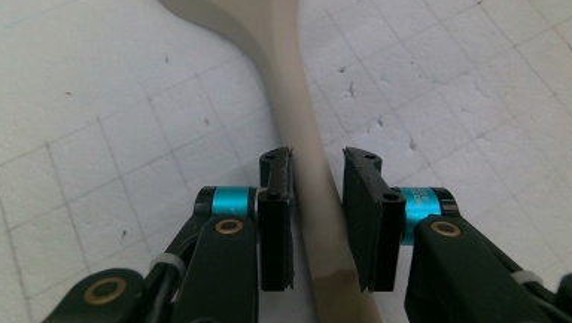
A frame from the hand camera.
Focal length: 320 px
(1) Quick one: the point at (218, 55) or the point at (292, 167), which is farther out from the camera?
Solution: the point at (218, 55)
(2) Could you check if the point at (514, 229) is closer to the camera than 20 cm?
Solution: yes
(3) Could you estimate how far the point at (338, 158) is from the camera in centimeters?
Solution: 11.2 cm
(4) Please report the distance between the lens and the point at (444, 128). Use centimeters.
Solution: 11.9 cm
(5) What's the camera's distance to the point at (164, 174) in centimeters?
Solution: 11.4 cm
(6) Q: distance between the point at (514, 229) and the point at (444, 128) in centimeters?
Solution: 4.1 cm
